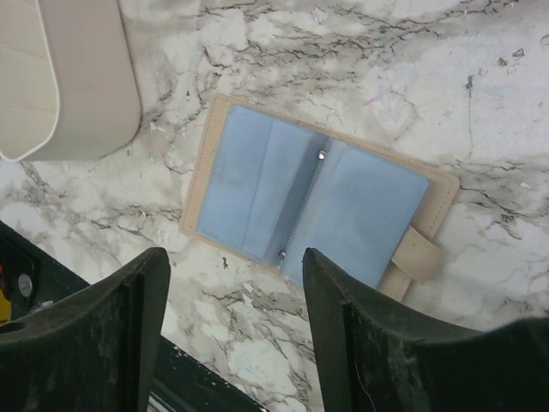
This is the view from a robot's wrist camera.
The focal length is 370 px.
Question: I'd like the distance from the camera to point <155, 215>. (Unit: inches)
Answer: The camera is 12.5 inches from point <155, 215>.

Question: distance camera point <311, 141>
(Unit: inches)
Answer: That's 8.9 inches.

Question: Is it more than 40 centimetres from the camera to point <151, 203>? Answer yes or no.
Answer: No

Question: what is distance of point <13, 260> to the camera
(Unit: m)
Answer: It's 0.432 metres away.

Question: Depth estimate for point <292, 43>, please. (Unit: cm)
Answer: About 24.6 centimetres from the camera.

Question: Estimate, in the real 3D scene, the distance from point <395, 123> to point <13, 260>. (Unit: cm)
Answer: It comes to 45.9 centimetres.

